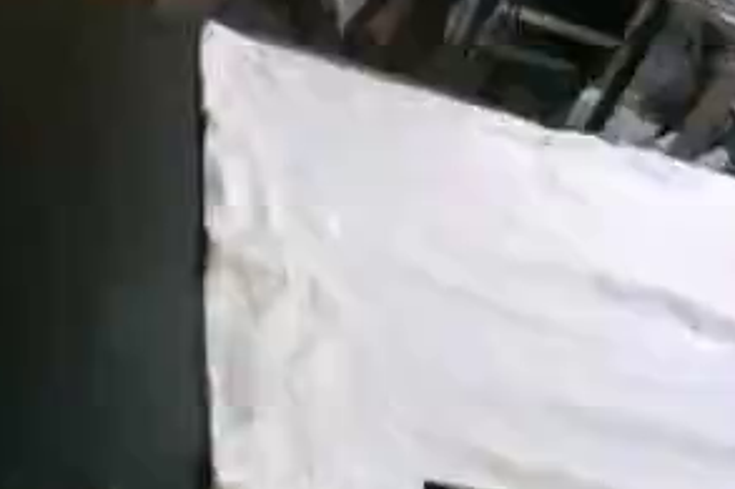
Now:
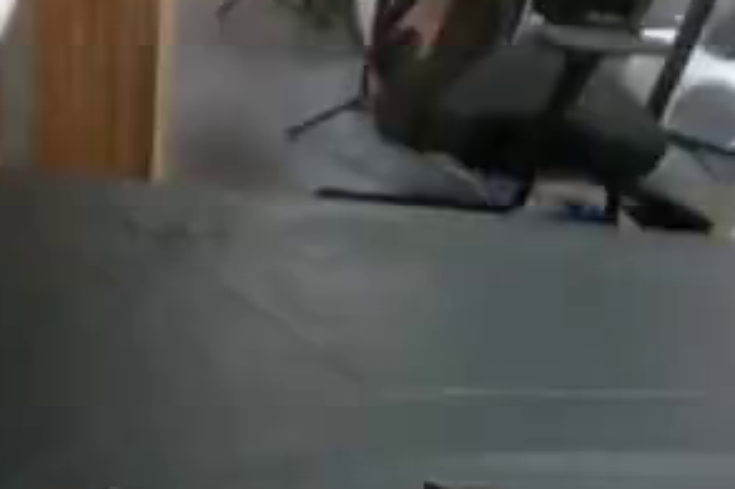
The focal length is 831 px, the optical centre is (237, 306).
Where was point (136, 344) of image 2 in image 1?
[128, 64]
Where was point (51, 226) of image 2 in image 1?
[81, 10]
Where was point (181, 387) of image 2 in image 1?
[152, 85]
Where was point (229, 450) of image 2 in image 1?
[174, 111]
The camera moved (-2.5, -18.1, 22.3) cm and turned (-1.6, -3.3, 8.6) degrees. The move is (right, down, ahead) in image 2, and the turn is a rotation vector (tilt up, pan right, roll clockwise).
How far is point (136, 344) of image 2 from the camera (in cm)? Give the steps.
In image 1: (128, 64)
Lens distortion: small
Without the rotation = (128, 64) rotated by (1.6, 3.3, -8.6) degrees = (139, 56)
Parallax in y = 56 - 344 = -288 px
Pixels from centre = 56 - 306 = -250 px
Depth = (focal length * move down - pixels from centre * move ahead) / parallax = (831 * (-18.1) - (-250) * 22.3) / (-288) = (-15041.1 - (-5575)) / (-288) = -9466.1 / (-288) = 32.9 cm
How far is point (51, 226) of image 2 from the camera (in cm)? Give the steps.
In image 1: (81, 10)
Lens distortion: small
Without the rotation = (81, 10) rotated by (1.6, 3.3, -8.6) degrees = (85, 10)
Parallax in y = 10 - 226 = -216 px
Pixels from centre = 10 - 306 = -296 px
Depth = (focal length * move down - pixels from centre * move ahead) / parallax = (831 * (-18.1) - (-296) * 22.3) / (-216) = (-15041.1 - (-6600.8)) / (-216) = -8440.3 / (-216) = 39.1 cm
